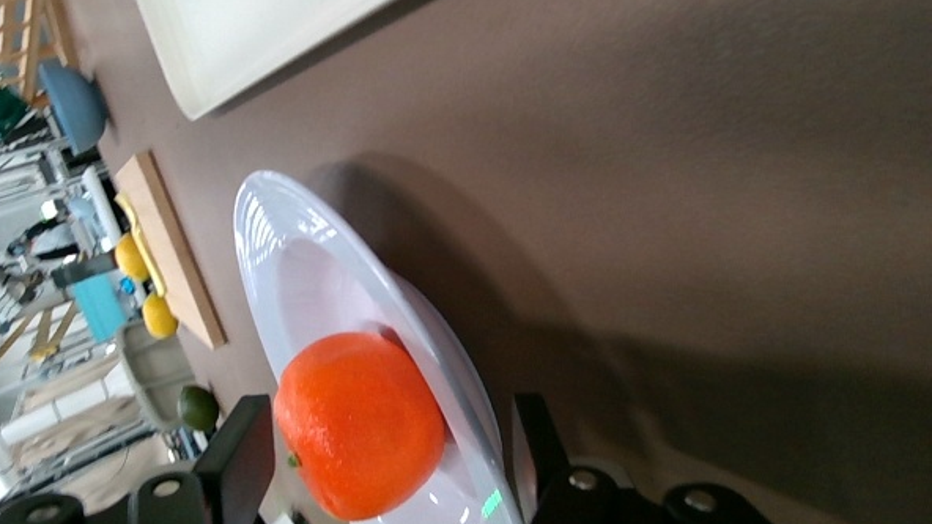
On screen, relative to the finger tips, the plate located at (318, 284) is higher.
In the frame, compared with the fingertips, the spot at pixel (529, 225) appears higher.
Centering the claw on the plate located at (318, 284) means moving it 0.041 metres to the left and 0.004 metres up.
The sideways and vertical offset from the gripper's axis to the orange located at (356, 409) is 0.017 metres to the left and 0.029 metres down.
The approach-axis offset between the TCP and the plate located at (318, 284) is 0.126 metres.
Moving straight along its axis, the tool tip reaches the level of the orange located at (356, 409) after 0.064 metres.
